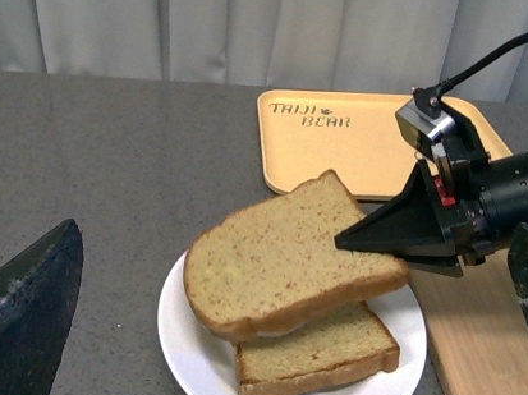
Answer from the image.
How close are the fingertips to the plate at 206,368, distance-wise? Answer in centimetres.
about 27.4 centimetres
